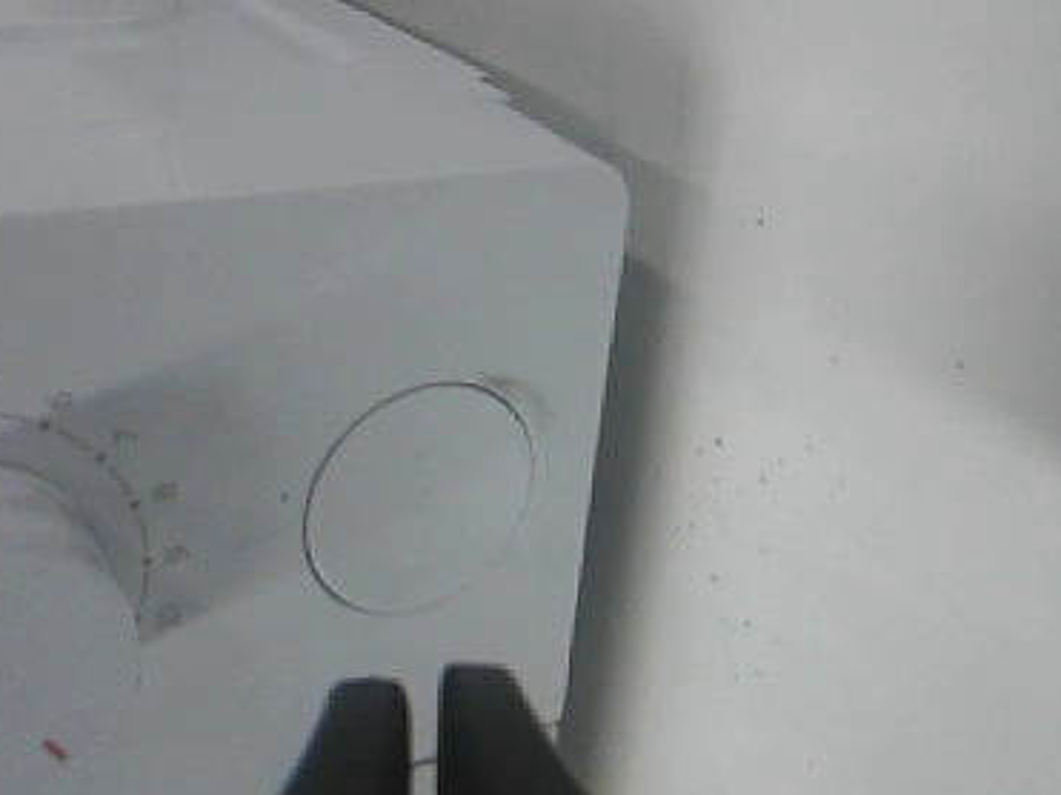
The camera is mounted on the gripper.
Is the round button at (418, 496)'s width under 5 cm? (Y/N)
Y
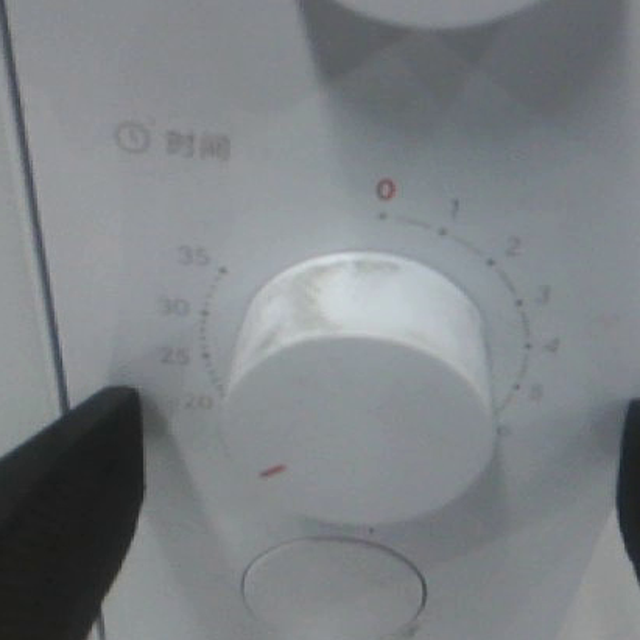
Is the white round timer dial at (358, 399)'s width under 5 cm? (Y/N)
Y
